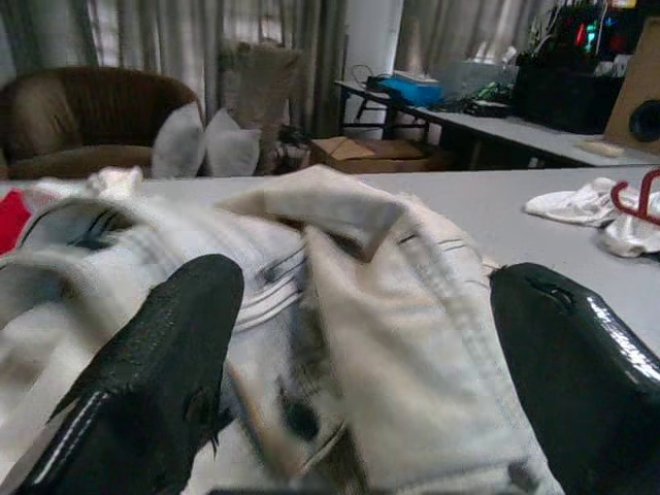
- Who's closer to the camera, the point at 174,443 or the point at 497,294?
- the point at 174,443
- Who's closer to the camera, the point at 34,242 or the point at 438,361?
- the point at 438,361
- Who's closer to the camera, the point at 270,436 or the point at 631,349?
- the point at 631,349
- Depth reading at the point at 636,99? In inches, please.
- roughly 43.6 in
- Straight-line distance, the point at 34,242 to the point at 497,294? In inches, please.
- roughly 7.0 in
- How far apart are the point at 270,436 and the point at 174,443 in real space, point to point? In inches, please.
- roughly 3.7 in
